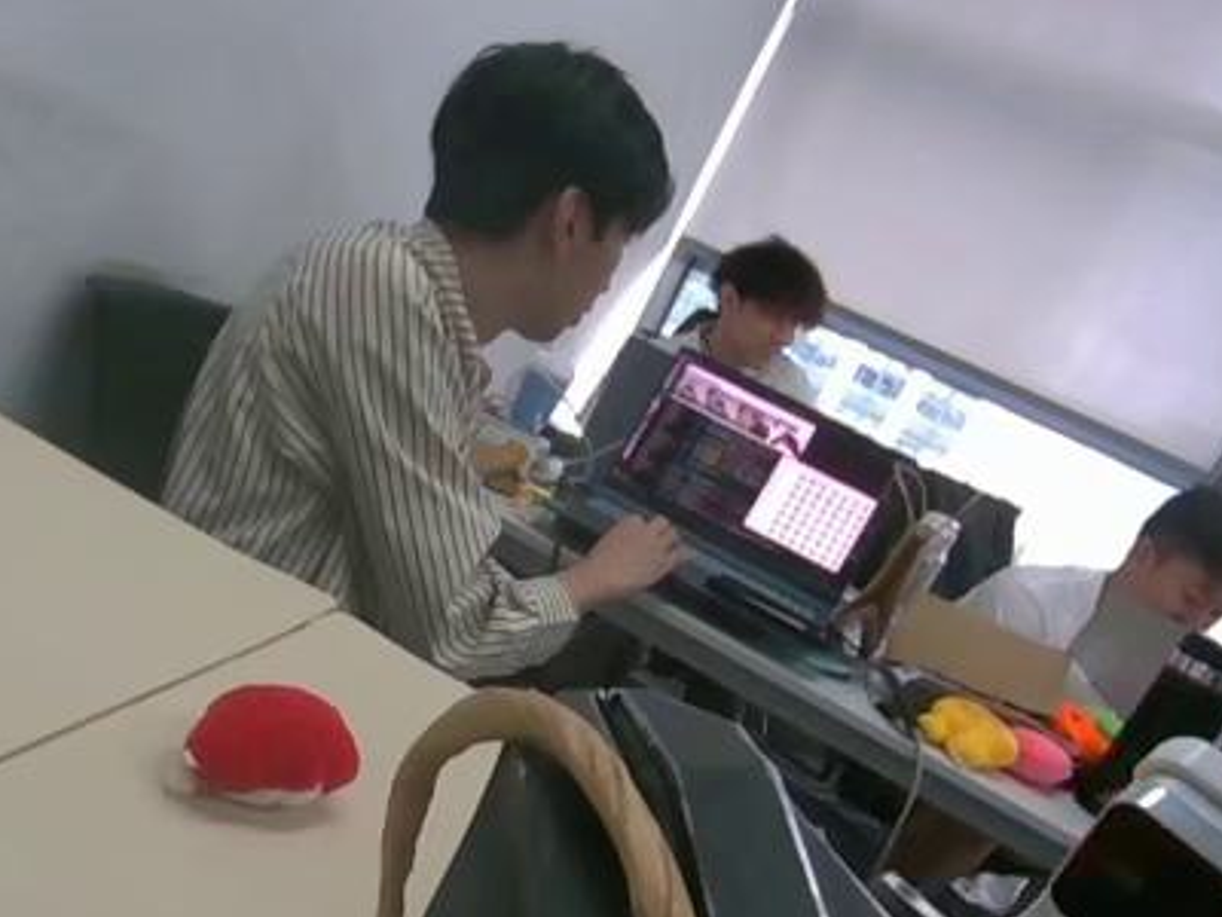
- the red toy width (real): 5.1 centimeters
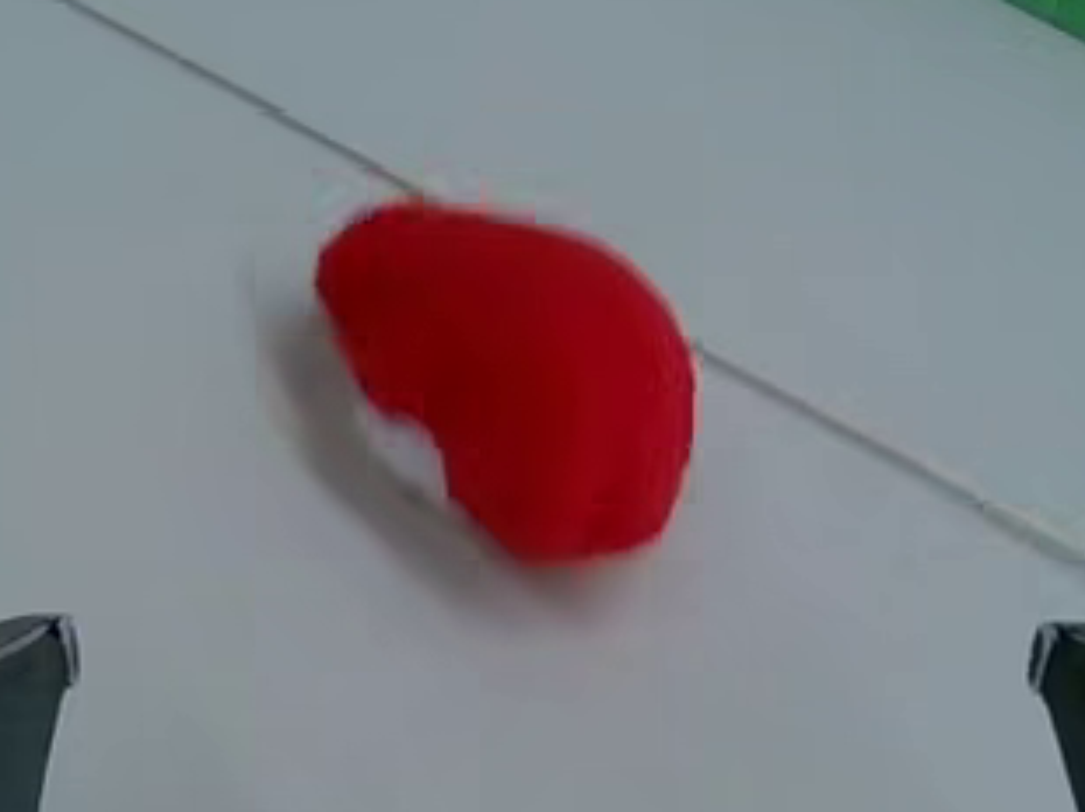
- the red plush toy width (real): 4.2 centimeters
